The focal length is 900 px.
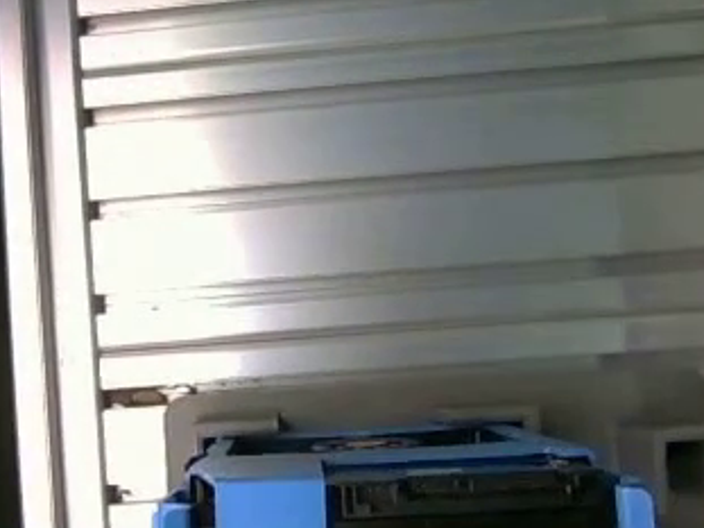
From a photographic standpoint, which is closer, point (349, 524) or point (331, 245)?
point (349, 524)

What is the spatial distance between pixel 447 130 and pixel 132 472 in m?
0.193

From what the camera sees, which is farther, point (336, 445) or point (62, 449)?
point (62, 449)

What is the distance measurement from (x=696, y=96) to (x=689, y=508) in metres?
0.166

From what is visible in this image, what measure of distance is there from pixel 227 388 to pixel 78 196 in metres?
0.103

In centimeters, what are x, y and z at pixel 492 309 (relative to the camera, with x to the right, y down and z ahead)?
(5.6, 1.9, 37.7)

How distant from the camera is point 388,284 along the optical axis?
14.77 inches

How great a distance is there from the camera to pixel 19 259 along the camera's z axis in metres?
0.365

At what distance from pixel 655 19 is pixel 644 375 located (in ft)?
0.479

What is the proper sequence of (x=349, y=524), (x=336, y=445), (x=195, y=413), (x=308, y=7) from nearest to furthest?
(x=349, y=524), (x=336, y=445), (x=195, y=413), (x=308, y=7)

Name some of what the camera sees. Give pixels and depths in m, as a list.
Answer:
- desk (453, 100): 0.384 m
- disk (408, 520): 0.213 m

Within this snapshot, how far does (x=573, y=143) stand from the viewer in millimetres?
385

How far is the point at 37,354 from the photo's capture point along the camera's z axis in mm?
362

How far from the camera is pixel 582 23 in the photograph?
39.1 cm

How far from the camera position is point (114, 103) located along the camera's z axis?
375 millimetres

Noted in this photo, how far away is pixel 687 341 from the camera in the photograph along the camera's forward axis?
14.98 inches

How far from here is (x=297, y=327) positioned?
0.371 m

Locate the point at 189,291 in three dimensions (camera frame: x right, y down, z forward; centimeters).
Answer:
(-6.9, 1.1, 37.1)
